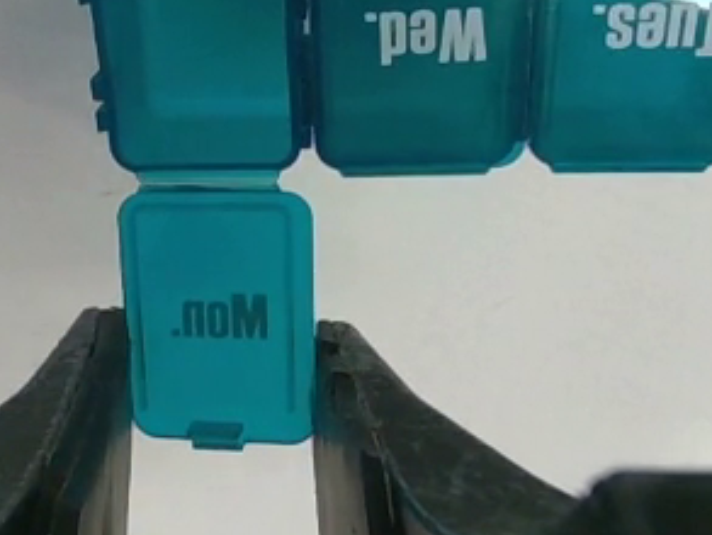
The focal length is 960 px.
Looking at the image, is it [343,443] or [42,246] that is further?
[42,246]

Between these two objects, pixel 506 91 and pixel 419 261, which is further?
pixel 419 261

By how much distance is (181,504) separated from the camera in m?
0.235

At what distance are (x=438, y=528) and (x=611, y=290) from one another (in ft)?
0.469

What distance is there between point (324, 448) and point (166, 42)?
0.055m

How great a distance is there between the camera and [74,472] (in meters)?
0.084

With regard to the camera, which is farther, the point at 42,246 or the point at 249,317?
the point at 42,246

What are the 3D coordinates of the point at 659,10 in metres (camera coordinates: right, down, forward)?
(0.036, -0.031, 0.117)

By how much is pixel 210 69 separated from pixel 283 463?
12.9 cm

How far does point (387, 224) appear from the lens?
18.7 cm

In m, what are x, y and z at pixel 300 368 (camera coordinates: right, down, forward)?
(-0.008, 0.014, 0.135)

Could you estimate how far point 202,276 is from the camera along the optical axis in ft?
0.434

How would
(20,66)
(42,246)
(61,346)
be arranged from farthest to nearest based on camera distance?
(42,246) > (20,66) > (61,346)

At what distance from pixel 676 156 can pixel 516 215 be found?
61 mm

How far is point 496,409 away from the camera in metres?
0.222

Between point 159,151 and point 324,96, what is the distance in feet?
0.077

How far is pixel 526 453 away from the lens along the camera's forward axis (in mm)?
232

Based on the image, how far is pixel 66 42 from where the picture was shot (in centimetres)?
15.7

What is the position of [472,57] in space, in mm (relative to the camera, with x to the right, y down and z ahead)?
(14, -26, 121)

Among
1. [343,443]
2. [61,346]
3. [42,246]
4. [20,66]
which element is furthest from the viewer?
[42,246]

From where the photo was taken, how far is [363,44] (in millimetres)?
120

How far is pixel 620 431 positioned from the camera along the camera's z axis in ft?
0.752
